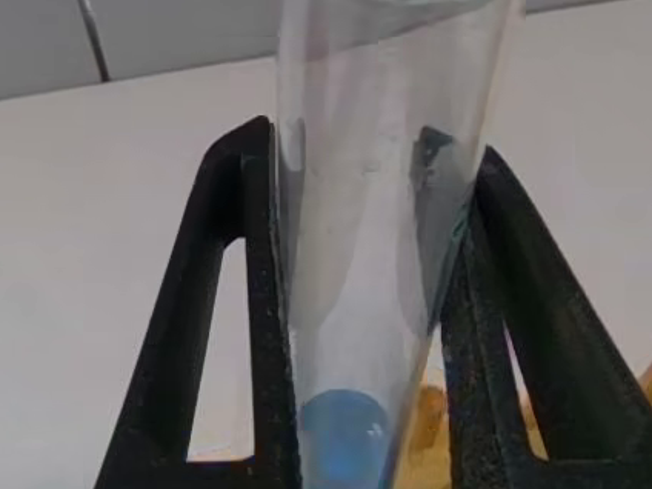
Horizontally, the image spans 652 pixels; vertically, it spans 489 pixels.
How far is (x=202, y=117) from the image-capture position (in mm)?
368

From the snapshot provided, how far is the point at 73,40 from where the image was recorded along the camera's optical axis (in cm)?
35.1

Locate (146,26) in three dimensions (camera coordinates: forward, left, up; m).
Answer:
(0.353, 0.065, 0.079)

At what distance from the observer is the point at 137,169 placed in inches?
14.04

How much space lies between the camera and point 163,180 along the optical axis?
35.4cm

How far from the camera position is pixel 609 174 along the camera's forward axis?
0.356 meters

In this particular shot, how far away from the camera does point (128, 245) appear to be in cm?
34.1

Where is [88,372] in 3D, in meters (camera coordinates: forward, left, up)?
(0.318, 0.077, -0.041)

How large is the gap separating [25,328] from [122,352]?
0.035 meters

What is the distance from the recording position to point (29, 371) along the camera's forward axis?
0.319m

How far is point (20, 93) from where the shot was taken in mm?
371

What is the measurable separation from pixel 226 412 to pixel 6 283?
9.5cm

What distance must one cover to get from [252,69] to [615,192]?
0.462 feet

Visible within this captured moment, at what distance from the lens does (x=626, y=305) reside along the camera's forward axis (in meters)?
0.331

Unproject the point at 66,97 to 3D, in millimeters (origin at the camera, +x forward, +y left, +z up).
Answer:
(373, 100, 56)
